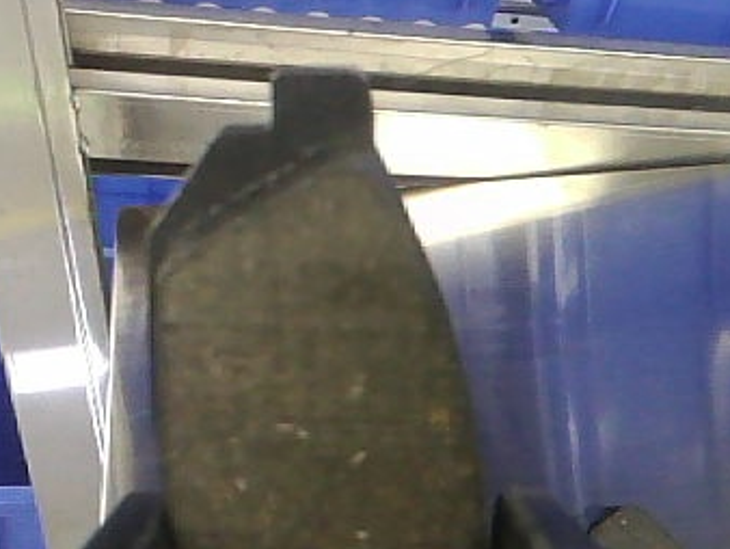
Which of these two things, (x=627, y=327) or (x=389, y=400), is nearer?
(x=389, y=400)

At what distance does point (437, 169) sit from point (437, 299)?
51.7cm

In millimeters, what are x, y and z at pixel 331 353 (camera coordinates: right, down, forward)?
(-3, 8, 108)

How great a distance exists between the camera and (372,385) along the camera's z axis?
0.107m

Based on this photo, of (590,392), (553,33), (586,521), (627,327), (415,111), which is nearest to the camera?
(586,521)

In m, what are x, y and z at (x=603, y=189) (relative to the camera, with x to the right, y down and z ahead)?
(0.137, -0.049, 0.621)

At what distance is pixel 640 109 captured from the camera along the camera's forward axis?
0.655 meters

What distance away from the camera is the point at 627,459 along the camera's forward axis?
434mm

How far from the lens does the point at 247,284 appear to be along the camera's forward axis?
0.356 feet

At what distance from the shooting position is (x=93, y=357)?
640 mm

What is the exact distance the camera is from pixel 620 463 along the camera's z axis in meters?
0.432

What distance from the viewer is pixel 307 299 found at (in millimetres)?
109

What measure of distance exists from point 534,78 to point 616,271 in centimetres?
15.8

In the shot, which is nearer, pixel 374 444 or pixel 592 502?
pixel 374 444

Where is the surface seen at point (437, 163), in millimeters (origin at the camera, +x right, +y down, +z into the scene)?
(42, -65, 623)

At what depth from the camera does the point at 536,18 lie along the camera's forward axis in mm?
722

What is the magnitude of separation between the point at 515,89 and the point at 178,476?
577 millimetres

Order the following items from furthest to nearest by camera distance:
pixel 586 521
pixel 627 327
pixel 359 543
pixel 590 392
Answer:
pixel 627 327, pixel 590 392, pixel 586 521, pixel 359 543

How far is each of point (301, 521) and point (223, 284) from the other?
0.025 m

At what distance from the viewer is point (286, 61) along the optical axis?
2.033ft

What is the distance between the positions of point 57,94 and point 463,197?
22.8cm

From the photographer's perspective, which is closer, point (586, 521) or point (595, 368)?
point (586, 521)
